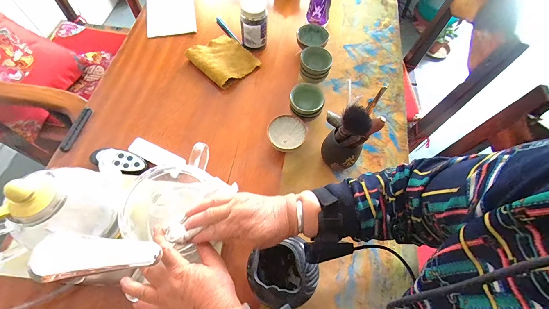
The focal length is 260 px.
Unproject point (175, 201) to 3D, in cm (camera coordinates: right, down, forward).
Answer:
(-15.1, 7.2, 39.5)

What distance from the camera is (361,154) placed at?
62.0 centimetres

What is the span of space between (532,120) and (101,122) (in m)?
0.987

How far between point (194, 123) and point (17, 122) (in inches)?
28.09

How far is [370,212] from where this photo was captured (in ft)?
1.153

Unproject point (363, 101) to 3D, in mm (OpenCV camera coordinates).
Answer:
(235, -141, 687)

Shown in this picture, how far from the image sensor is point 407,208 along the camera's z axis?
344 mm

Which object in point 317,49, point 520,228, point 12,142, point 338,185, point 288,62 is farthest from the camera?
point 12,142

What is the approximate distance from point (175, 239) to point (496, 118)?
789 millimetres

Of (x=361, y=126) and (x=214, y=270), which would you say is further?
(x=361, y=126)

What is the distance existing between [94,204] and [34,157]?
103.7cm

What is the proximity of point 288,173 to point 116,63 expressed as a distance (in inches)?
21.48

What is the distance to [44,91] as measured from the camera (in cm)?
70.3

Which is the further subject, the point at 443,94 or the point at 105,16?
the point at 443,94

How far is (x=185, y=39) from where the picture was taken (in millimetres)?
764

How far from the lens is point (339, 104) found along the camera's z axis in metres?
0.683

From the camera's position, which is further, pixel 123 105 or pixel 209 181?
pixel 123 105

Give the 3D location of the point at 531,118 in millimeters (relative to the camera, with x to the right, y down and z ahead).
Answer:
(566, -80, 571)

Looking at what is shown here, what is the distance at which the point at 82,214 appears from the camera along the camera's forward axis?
1.279 ft

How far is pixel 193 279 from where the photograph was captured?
0.322m

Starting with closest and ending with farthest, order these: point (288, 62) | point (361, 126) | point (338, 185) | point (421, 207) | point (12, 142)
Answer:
point (421, 207) → point (338, 185) → point (361, 126) → point (288, 62) → point (12, 142)

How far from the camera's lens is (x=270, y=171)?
595 mm

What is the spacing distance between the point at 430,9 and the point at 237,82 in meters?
1.741
